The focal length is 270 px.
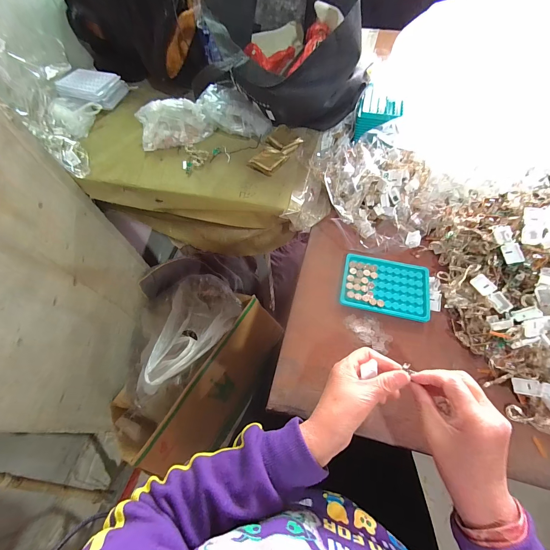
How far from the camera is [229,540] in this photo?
23.0cm

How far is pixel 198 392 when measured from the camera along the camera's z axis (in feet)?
1.98

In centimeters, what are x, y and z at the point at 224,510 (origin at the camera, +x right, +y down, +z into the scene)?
(-4.8, 22.4, 26.0)

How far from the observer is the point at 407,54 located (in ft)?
1.80

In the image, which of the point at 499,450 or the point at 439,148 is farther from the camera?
the point at 439,148

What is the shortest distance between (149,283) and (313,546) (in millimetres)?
746

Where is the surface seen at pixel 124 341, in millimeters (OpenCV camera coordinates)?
(-431, 190, 788)

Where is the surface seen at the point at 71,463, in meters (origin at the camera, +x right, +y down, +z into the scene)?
(-0.688, 0.636, 0.927)

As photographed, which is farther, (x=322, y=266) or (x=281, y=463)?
(x=322, y=266)

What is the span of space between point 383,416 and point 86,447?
112.6cm

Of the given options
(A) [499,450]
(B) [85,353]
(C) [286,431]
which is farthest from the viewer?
(B) [85,353]

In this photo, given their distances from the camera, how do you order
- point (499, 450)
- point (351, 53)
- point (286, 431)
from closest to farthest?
point (499, 450), point (286, 431), point (351, 53)

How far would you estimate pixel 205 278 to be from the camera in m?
0.81

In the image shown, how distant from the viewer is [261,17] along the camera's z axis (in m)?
0.76

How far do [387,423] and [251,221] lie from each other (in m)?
0.38

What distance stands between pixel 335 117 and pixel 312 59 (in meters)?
0.14

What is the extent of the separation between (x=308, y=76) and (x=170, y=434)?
28.86 inches

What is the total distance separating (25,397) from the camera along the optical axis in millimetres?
527

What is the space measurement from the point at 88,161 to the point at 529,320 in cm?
81.1

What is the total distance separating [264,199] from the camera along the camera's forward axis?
1.658 feet

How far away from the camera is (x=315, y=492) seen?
1.170 feet

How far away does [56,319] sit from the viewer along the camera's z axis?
560 millimetres

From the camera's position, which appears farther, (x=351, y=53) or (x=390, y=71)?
(x=390, y=71)
